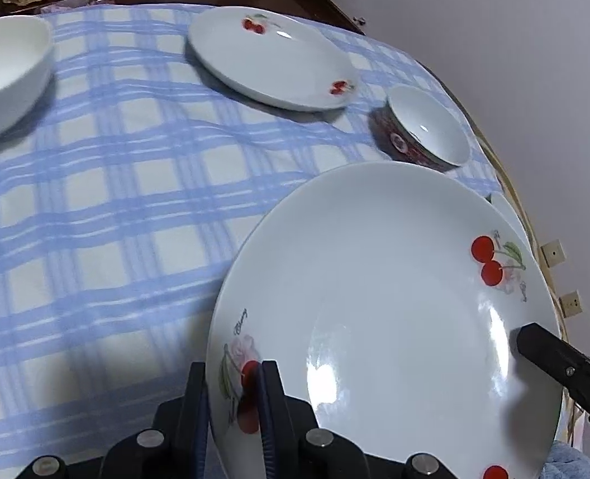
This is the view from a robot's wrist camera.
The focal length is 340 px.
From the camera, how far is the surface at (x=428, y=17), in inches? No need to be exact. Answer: 47
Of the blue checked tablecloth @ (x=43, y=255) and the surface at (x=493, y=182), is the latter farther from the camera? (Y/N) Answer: Y
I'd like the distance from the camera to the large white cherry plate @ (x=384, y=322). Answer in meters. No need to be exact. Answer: 0.15
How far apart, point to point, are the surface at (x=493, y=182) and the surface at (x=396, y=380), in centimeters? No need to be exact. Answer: 46
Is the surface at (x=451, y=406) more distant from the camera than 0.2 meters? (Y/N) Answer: N
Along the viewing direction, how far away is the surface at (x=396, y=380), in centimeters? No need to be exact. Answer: 14
